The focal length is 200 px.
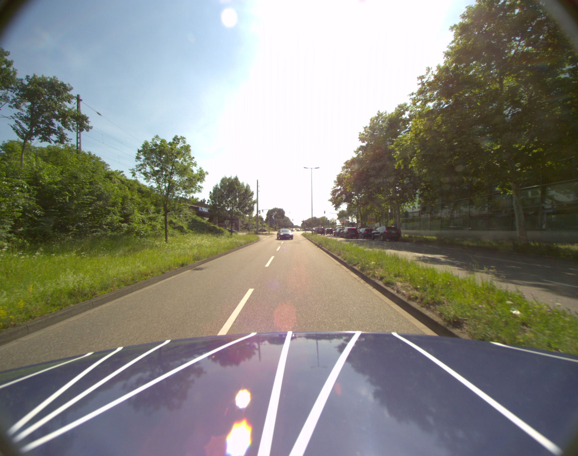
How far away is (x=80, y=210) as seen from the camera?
33.3ft

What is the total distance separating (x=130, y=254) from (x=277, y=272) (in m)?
7.07

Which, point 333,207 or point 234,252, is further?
point 333,207

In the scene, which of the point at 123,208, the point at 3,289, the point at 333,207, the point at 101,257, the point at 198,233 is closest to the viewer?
the point at 3,289

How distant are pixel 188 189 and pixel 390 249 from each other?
15.8 m

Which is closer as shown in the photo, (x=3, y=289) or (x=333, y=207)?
(x=3, y=289)

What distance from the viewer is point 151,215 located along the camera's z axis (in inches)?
776

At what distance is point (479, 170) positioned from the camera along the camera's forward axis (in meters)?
17.2

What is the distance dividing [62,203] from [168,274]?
8.16 metres

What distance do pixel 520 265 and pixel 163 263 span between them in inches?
599

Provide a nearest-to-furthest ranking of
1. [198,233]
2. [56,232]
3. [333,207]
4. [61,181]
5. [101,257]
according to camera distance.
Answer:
[101,257], [56,232], [61,181], [198,233], [333,207]

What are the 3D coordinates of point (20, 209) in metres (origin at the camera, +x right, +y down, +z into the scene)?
(-11.08, -0.84, 8.33)

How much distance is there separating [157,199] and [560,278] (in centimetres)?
1830

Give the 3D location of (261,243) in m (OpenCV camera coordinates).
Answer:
(-3.19, 1.45, 22.71)

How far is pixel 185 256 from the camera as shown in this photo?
9.42 m

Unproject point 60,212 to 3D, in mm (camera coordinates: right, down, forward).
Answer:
(-11413, -856, 10067)

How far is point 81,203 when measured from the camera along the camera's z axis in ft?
35.1

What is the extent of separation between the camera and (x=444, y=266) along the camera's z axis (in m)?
8.51

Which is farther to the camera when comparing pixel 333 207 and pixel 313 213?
pixel 333 207

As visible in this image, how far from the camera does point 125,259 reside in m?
8.70

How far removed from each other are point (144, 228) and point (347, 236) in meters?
22.7

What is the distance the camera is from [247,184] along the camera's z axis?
27.9 meters

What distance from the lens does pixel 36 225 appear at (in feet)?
30.7
